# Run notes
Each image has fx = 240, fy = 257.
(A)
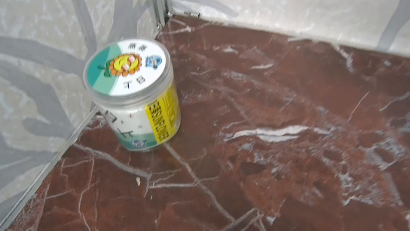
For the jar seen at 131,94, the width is seventy-six millimetres.
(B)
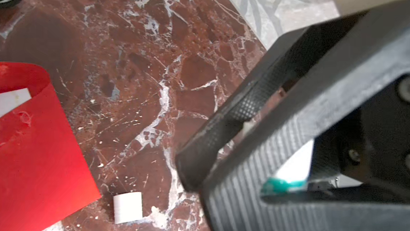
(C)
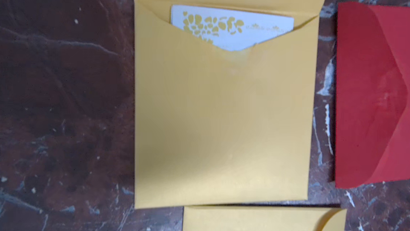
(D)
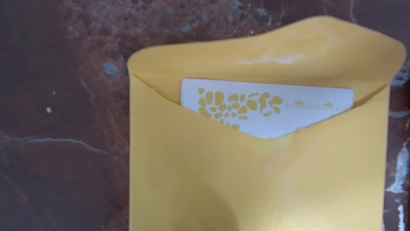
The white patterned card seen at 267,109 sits ninety-nine millimetres from the camera.
